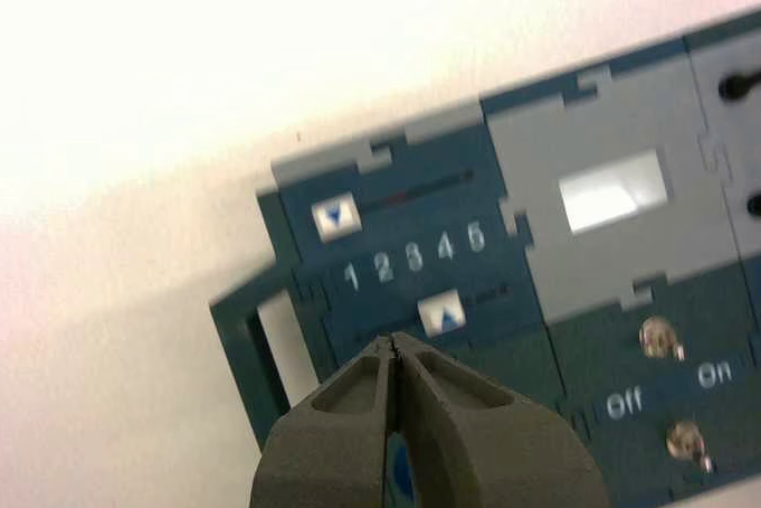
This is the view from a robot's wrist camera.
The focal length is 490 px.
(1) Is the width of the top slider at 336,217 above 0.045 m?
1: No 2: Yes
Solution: 1
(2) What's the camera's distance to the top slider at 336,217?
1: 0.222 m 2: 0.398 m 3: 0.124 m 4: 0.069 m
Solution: 1
